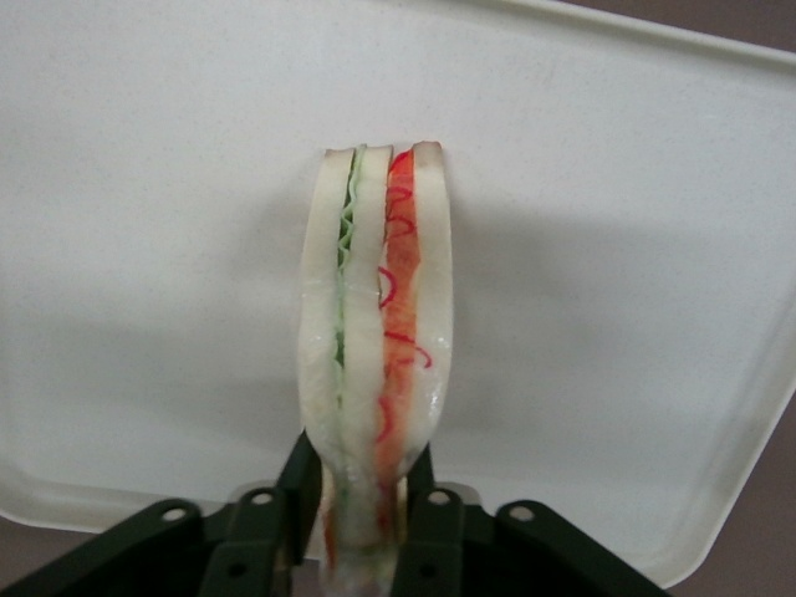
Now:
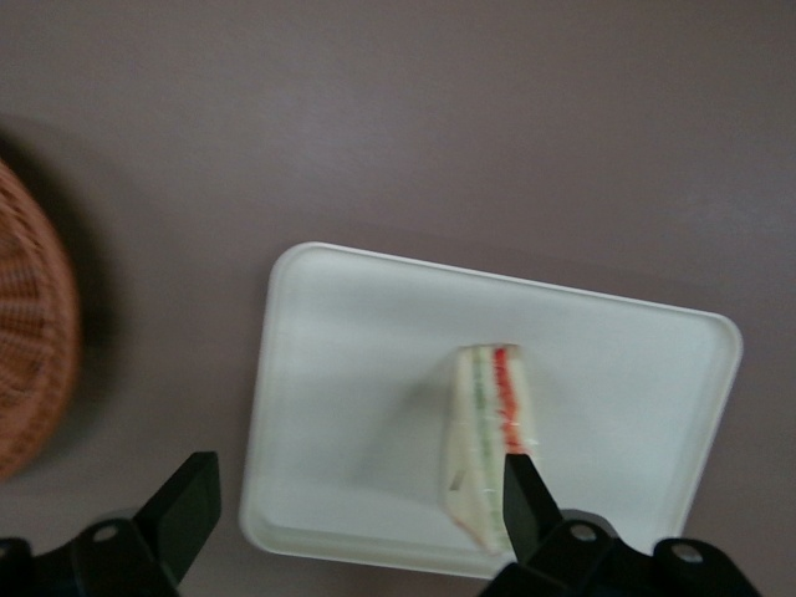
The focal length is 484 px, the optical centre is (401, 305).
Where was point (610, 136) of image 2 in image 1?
out of view
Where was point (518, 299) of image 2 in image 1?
[434, 43]
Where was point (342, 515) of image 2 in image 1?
[147, 464]
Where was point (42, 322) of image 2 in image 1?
out of view
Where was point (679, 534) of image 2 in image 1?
[725, 502]
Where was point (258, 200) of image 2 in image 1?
out of view
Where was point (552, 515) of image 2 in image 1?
on the gripper
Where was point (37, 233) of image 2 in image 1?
out of view
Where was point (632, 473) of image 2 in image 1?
[652, 402]
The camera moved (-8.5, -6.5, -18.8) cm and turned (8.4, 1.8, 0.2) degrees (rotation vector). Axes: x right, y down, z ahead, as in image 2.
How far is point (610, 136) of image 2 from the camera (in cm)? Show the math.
Match in image 1: out of view, so can't triangulate
Depth by eye ≈ 35.5 cm
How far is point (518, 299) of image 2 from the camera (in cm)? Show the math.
Match in image 1: (434, 43)
Lens distortion: small
With the camera's turn undone = (434, 43) rotated by (-8.4, -1.8, -0.2) degrees = (416, 129)
Parallax in y = 129 - 299 = -170 px
Pixels from centre = 129 - 305 = -176 px
Depth = (focal length * move down - pixels from centre * move ahead) / parallax = (484 * (-6.5) - (-176) * (-18.8)) / (-170) = (-3146 - 3308.8) / (-170) = -6454.8 / (-170) = 38.0 cm
